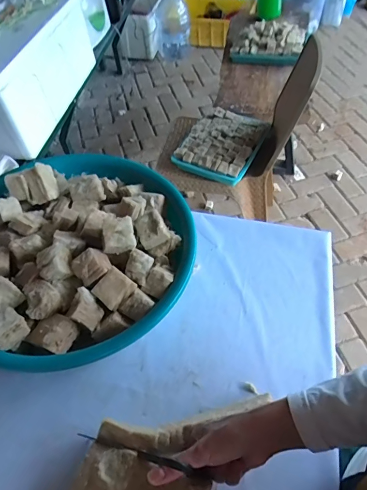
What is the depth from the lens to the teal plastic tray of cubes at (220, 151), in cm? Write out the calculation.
Edge pixels: (233, 111), (199, 177)
Real span across the line of sight ≈ 27.4 cm
Span in pixels = √((233 − 199)² + (177 − 111)²) = 74 px
Focal length ≈ 380 px
Distance from the camera = focal length × real span / span in pixels = 380 × 27.4 / 74 = 140.7 cm
